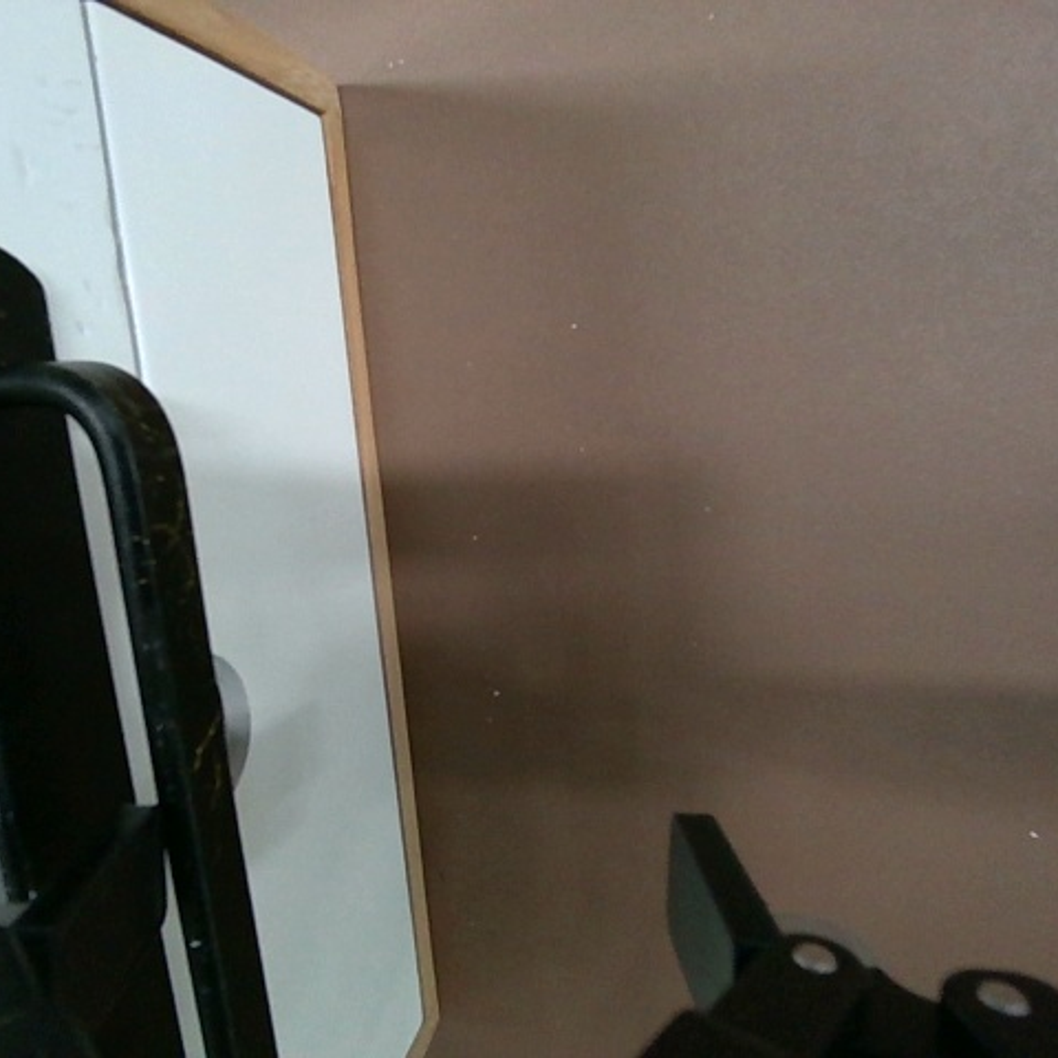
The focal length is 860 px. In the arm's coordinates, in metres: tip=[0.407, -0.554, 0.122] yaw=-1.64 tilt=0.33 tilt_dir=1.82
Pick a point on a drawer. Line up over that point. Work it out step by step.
Drawer: pixel (239, 552)
Where the gripper would land: (567, 649)
Error right in the picture ~ -0.068 m
Error up in the picture ~ 0.048 m
Picture right, in the arm's axes = (cos(yaw), sin(yaw)) = (cos(-1.64), sin(-1.64)) = (-0.069, -0.998)
Picture up, in the arm's axes = (-sin(yaw), cos(yaw)) = (0.998, -0.069)
Move = error right * picture right + error up * picture up = -0.068 * (-0.069, -0.998) + 0.048 * (0.998, -0.069) = (0.053, 0.065) m
New position = tip + move = (0.407, -0.554) + (0.053, 0.065) = (0.460, -0.489) m
Length of the move = sqrt(0.053**2 + 0.065**2) = 0.084 m
Lined up before the move (within 0.02 m)? 0.084 >= 0.02, so no
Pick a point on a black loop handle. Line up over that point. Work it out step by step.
Black loop handle: pixel (170, 662)
Where the gripper would land: (567, 649)
Error right in the picture ~ -0.031 m
Error up in the picture ~ 0.047 m
Picture right, in the arm's axes = (cos(yaw), sin(yaw)) = (cos(-1.64), sin(-1.64)) = (-0.069, -0.998)
Picture up, in the arm's axes = (-sin(yaw), cos(yaw)) = (0.998, -0.069)
Move = error right * picture right + error up * picture up = -0.031 * (-0.069, -0.998) + 0.047 * (0.998, -0.069) = (0.049, 0.028) m
New position = tip + move = (0.407, -0.554) + (0.049, 0.028) = (0.456, -0.526) m
Length of the move = sqrt(0.049**2 + 0.028**2) = 0.056 m
Lined up before the move (within 0.02 m)? 0.056 >= 0.02, so no
